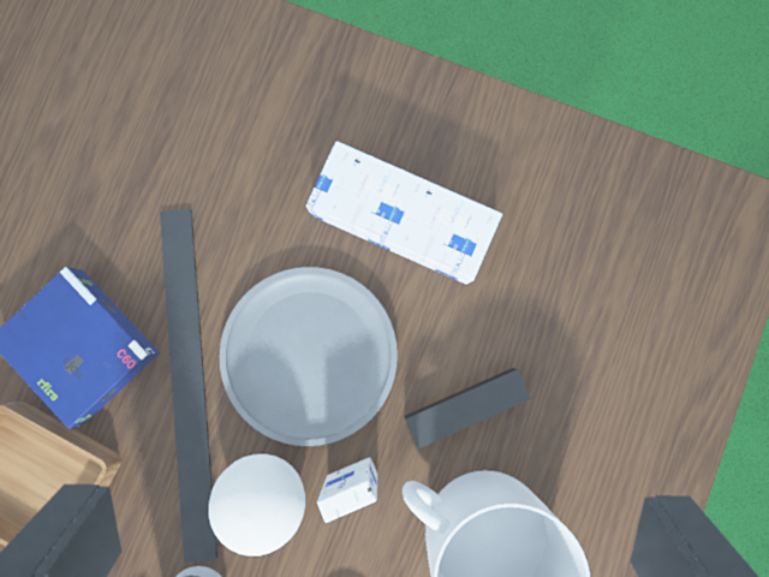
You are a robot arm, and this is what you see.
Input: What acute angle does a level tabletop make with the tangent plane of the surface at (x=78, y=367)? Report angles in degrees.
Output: 0 degrees
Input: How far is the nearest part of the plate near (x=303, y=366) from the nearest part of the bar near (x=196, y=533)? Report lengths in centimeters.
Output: 1.8 centimeters
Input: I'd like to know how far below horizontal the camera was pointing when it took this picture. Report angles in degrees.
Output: 86 degrees
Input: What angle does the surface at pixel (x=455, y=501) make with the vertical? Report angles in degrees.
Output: 1 degree
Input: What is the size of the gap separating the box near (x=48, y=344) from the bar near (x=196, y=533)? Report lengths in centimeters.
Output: 0.8 centimeters
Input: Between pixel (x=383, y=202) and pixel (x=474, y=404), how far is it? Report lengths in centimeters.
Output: 16.7 centimeters
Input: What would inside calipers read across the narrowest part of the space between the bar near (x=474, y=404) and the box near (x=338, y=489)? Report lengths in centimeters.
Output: 3.7 centimeters
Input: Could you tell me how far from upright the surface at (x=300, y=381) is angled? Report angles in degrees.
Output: 90 degrees
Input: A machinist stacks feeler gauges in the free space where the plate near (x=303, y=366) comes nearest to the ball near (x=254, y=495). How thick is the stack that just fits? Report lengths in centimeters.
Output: 1.2 centimeters
